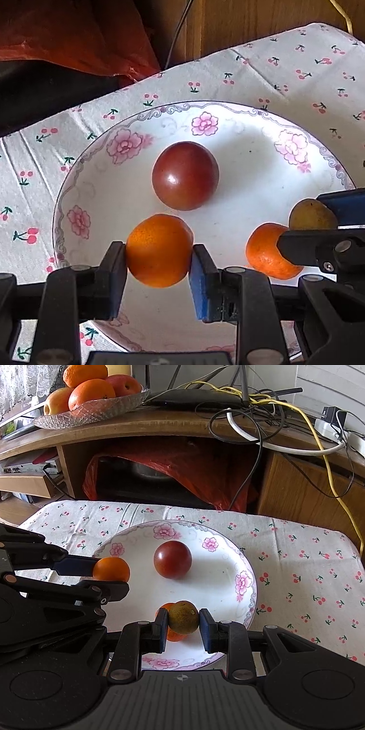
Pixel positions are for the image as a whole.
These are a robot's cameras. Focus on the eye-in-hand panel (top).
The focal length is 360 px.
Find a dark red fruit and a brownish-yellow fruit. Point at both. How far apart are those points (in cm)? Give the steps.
Dark red fruit: at (185, 176), depth ≈ 20.8 cm
Brownish-yellow fruit: at (311, 214), depth ≈ 15.9 cm
Difference in the image plane ≈ 5.9 cm
Depth difference = 20.8 − 15.9 = 4.9 cm
Total distance = √(difference in the image plane² + depth difference²) = √(5.9² + 4.9²) = 7.7 cm
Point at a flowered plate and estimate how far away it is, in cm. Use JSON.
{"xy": [79, 181], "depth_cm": 21.9}
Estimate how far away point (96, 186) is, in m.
0.227
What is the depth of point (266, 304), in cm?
8.2
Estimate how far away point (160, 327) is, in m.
0.175
